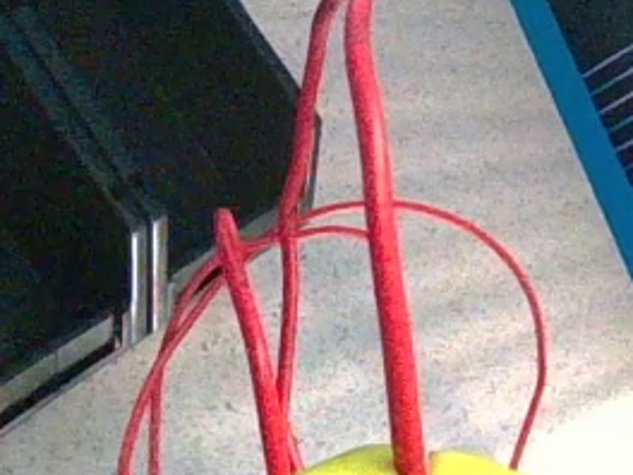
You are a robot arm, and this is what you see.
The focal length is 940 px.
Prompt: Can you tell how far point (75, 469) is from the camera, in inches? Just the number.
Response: 16.4

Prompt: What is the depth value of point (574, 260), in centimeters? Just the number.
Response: 69.0

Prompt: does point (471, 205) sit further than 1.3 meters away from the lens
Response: No

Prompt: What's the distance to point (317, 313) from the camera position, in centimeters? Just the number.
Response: 52.7

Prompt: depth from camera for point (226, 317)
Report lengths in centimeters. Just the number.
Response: 49.1

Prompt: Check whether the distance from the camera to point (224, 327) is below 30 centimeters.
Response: No

